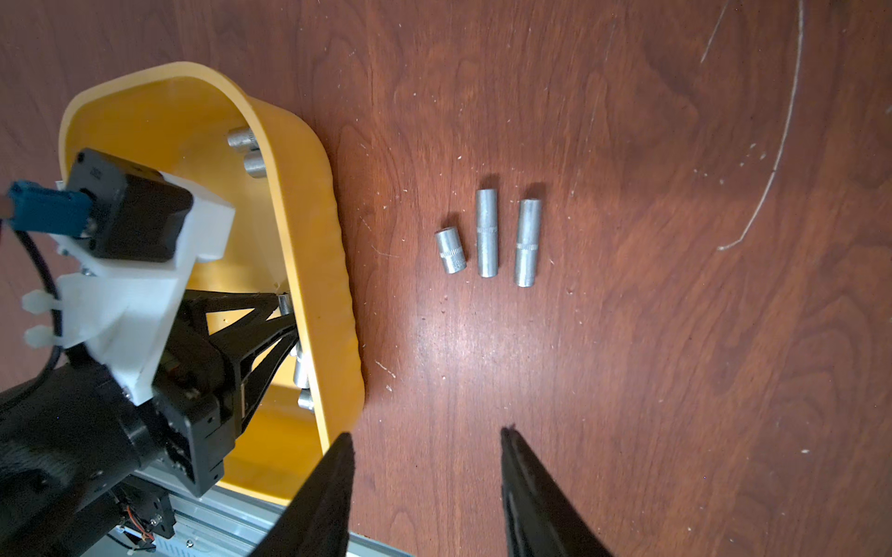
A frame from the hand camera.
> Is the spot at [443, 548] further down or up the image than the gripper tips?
The spot at [443, 548] is further down in the image.
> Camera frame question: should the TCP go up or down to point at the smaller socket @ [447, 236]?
In the wrist camera frame, the gripper points at the smaller socket @ [447, 236] by going up.
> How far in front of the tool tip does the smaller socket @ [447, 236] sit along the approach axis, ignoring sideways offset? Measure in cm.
To be level with the smaller socket @ [447, 236], the gripper must still advance 10.7 cm.
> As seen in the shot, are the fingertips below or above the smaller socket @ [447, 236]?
The fingertips appear below the smaller socket @ [447, 236] in the shot.
